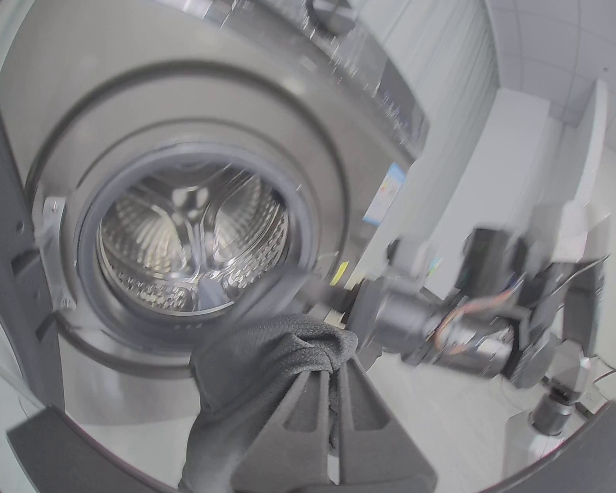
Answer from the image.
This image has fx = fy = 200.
Point (438, 90) appears at a camera distance of 101.5 centimetres.
By my estimate, point (232, 139) is 19.1 centimetres from the camera.
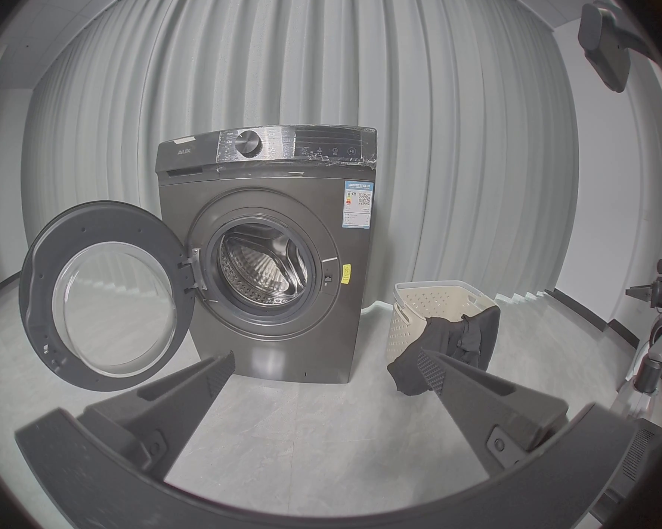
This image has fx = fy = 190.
Point (298, 147) appears at a camera distance of 39.3 centimetres.
By my estimate, point (170, 250) is 40.8 centimetres from the camera.
